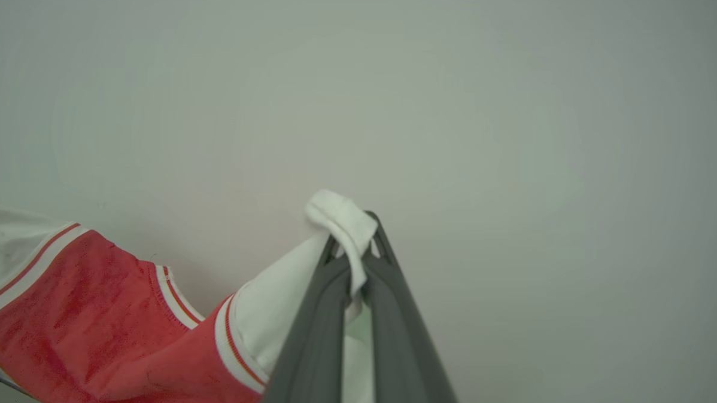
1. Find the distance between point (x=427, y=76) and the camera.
I'd say 23.3 cm.
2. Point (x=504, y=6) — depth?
That's 20.8 cm.
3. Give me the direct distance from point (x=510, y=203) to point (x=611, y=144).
Estimated: 8.5 cm.
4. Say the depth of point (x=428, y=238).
Its depth is about 27.5 cm.
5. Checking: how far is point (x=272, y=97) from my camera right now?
That's 26.0 cm.
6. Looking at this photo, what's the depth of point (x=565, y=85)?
That's 21.7 cm.
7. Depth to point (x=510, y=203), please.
I'd estimate 25.1 cm.
